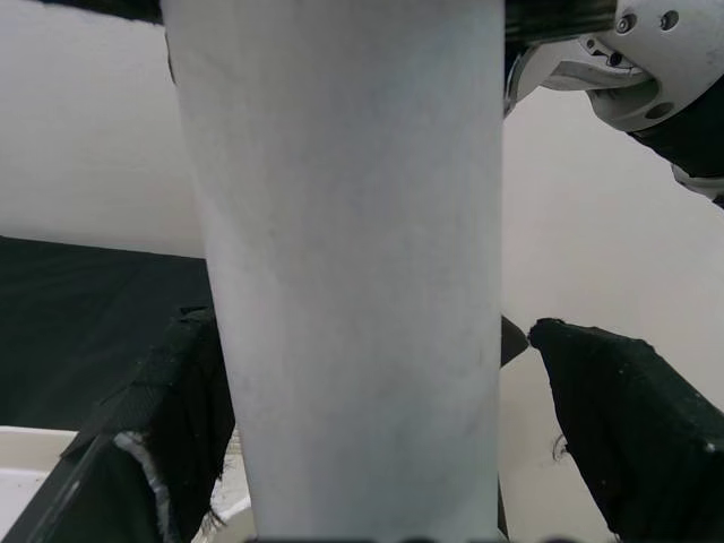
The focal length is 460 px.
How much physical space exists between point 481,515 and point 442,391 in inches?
1.20

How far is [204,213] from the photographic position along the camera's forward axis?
6.5 centimetres

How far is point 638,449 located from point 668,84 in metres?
0.133

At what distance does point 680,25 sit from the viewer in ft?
0.461

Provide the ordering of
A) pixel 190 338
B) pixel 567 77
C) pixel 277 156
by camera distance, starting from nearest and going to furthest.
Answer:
1. pixel 277 156
2. pixel 190 338
3. pixel 567 77

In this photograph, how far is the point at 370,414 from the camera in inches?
2.37

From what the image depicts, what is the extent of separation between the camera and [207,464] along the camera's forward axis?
0.075 metres

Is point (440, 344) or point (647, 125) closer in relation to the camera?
point (440, 344)

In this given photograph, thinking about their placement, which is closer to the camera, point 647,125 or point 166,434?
point 166,434

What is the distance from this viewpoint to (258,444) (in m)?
0.068

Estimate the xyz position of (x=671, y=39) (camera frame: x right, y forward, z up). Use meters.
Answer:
(0.098, 0.142, 0.073)

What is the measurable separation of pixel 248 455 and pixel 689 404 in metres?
0.066

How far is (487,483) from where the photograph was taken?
0.253 ft

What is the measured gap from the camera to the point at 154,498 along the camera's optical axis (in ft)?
0.202

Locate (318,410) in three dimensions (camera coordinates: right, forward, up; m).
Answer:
(-0.005, 0.061, -0.018)

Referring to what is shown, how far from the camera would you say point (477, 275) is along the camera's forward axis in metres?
0.061

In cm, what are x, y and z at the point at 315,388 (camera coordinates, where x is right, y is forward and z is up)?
(-0.6, 6.0, -1.5)

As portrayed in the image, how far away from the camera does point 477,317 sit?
0.062 m

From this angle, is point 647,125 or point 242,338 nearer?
point 242,338

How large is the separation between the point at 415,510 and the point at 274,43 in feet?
0.212

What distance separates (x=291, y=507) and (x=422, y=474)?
0.067 ft

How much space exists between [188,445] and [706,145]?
0.635 ft

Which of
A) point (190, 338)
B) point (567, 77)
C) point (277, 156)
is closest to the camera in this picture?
point (277, 156)
